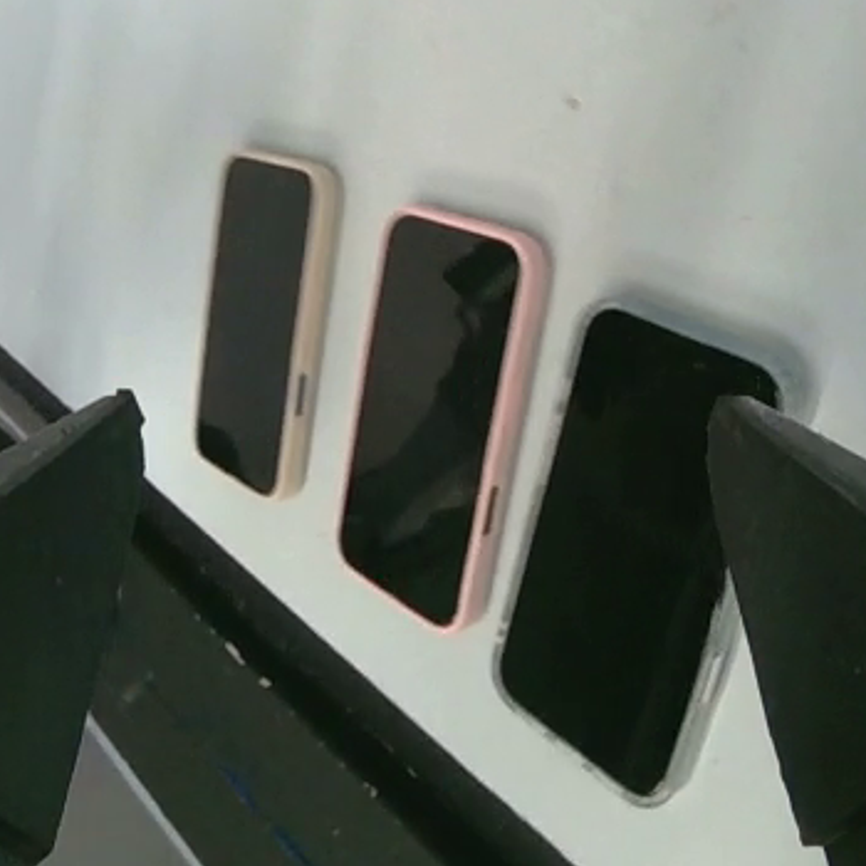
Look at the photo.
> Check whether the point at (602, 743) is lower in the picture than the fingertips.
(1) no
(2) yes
(2) yes
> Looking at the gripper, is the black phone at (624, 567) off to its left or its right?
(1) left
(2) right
(2) right
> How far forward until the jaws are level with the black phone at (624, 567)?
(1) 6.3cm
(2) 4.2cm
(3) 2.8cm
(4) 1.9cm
(2) 4.2cm
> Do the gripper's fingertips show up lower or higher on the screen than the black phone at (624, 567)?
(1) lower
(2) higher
(2) higher
